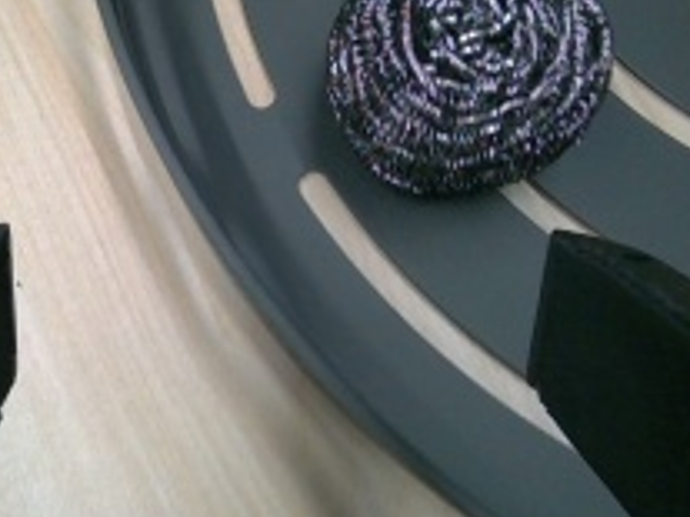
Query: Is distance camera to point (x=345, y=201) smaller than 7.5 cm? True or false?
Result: false
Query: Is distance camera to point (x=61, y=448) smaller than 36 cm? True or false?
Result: true
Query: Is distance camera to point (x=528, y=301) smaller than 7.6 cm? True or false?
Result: false
